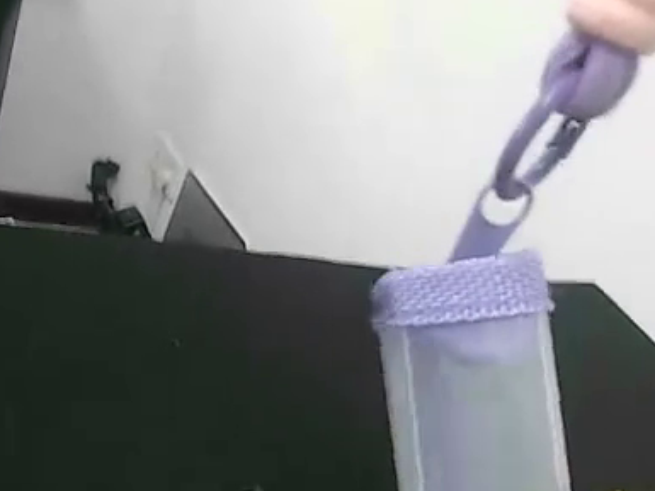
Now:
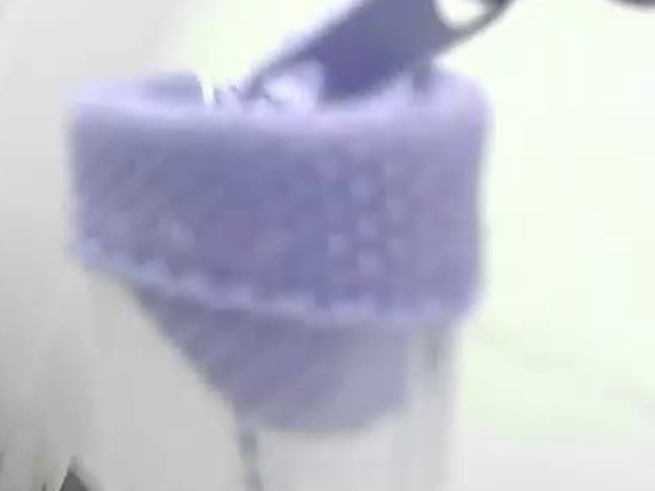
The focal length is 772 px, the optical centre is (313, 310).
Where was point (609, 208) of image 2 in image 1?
out of view
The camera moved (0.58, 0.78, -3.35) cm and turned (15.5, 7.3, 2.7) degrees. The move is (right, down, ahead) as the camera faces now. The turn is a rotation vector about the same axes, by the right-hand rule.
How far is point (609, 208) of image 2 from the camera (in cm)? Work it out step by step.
Same point in image 1: out of view, so can't triangulate
Depth by eye: about 73.6 cm
